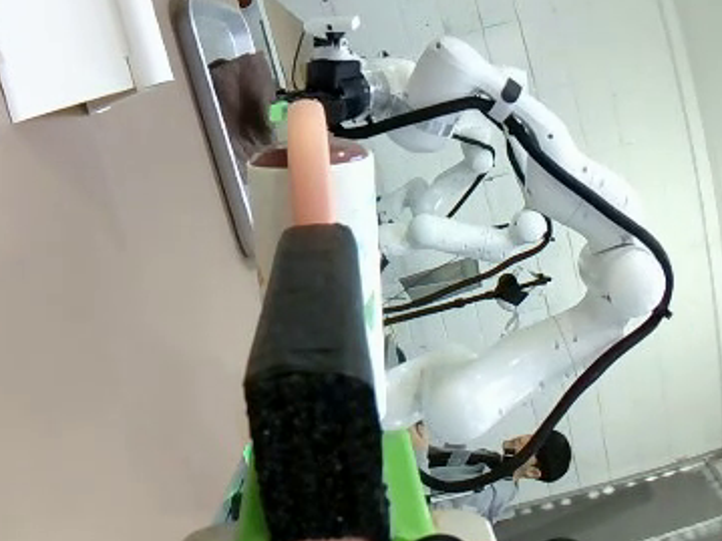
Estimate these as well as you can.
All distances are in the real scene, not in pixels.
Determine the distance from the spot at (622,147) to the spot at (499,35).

97cm.

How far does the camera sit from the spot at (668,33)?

380cm.

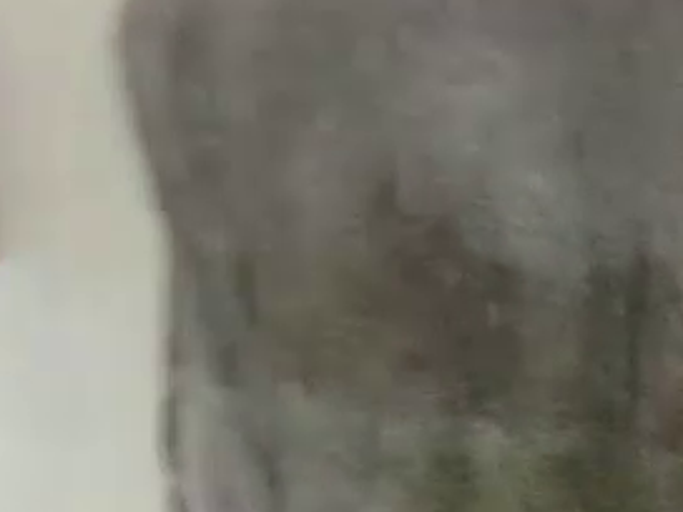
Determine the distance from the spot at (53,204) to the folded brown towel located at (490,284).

14cm.

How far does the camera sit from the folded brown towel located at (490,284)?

18cm.

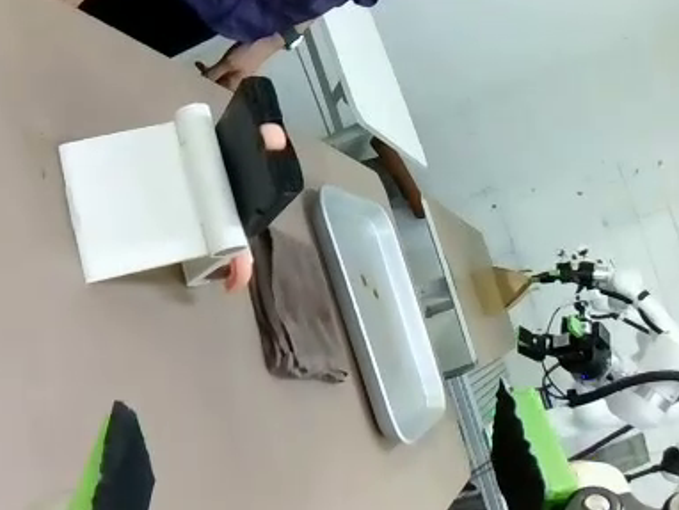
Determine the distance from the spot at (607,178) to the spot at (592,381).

325cm.

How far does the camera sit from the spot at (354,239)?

98cm.

